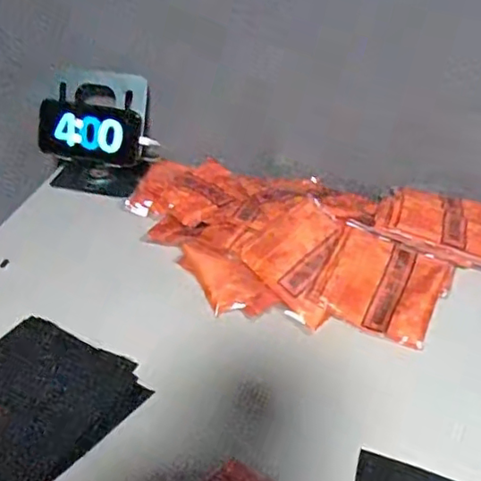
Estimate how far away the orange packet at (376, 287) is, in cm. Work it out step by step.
Endpoints: (327, 264), (435, 309)
Real size ~ 13.0 cm
Apparent size = sqrt((435 - 327)**2 + (309 - 264)**2) = 117 px
Focal length ~ 580 px
Depth = focal length * real size / apparent size = 580 * 13.0 / 117 = 64.4 cm
